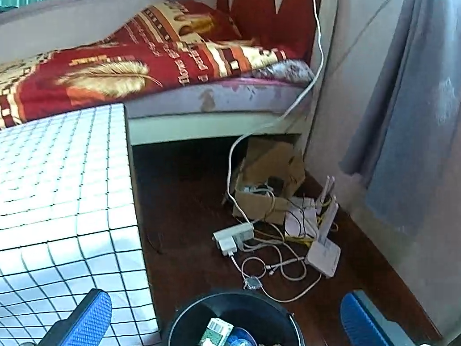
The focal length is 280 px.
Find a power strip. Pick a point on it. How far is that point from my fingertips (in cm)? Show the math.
Where the fingertips would meet: pixel (227, 288), depth ~ 12.9 cm
Power strip: pixel (234, 237), depth ~ 88.8 cm
Ahead = object depth - fingertip depth = 88.8 - 12.9 = 75.9 cm
Right of the fingertips ~ 2.8 cm
Down from the fingertips ~ 4.2 cm
Straight-line distance = sqrt(ahead**2 + right**2 + down**2) = sqrt(75.9**2 + 2.8**2 + 4.2**2) = 76.1 cm
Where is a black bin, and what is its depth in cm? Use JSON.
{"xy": [178, 328], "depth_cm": 45.6}
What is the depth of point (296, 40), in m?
0.942
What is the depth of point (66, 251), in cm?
32.1
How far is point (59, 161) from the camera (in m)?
0.460
